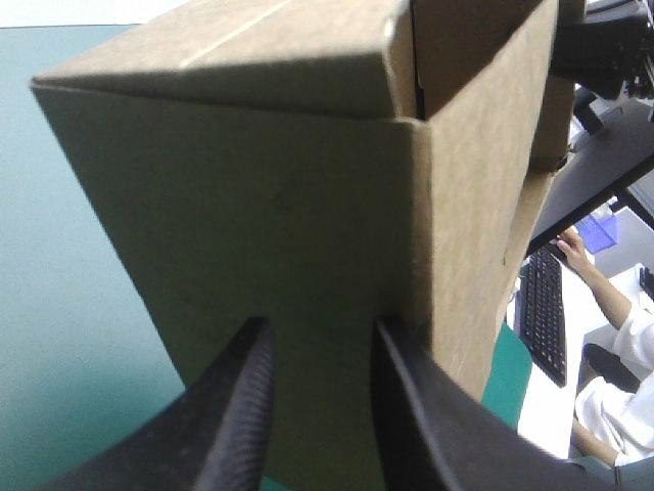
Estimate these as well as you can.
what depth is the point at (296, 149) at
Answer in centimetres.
10 centimetres
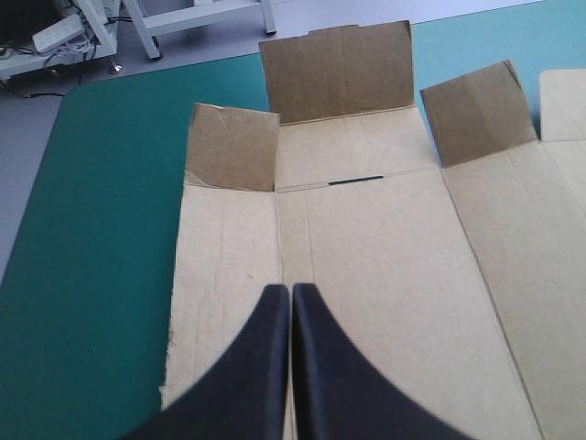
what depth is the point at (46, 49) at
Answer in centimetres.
205 centimetres
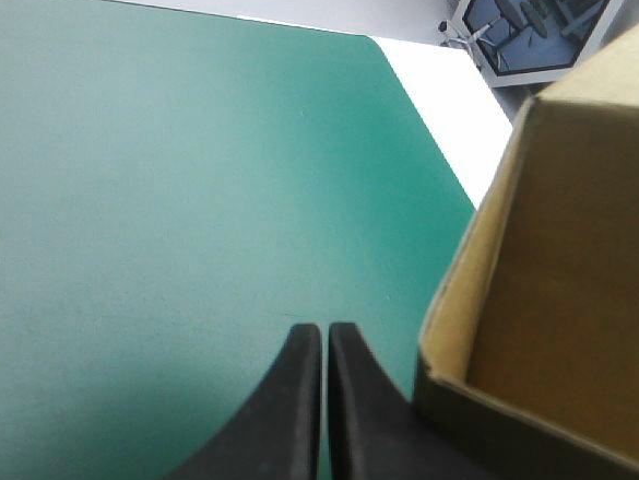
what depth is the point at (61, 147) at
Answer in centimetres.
44 centimetres
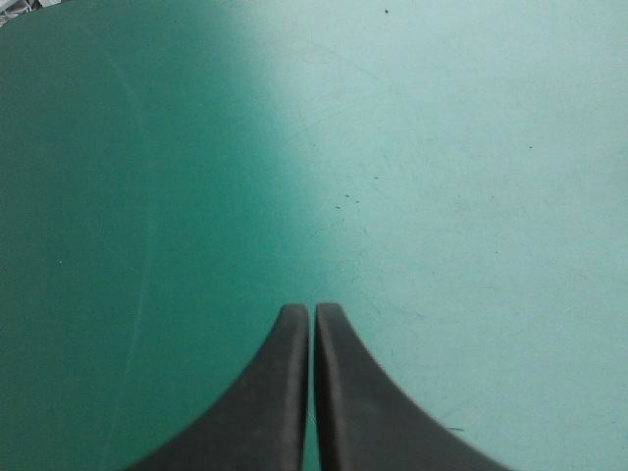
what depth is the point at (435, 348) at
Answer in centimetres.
33 centimetres
